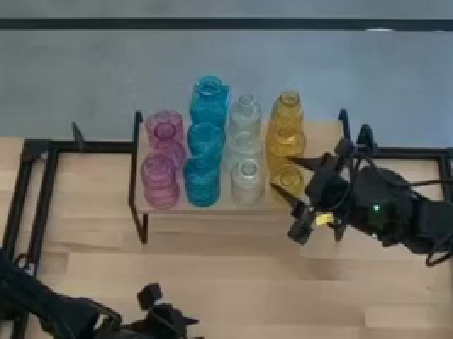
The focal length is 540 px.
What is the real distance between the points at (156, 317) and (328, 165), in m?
0.370
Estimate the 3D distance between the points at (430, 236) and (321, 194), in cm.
16.6
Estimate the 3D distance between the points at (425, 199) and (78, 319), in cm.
54.9
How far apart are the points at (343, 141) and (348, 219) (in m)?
0.124
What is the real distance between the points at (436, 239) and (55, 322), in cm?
56.4
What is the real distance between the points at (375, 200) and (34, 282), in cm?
48.5
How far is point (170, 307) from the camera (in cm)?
87.9
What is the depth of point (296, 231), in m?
0.847
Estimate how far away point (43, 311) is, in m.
0.771
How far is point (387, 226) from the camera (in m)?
0.815
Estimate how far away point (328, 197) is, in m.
0.806
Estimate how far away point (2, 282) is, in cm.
71.6
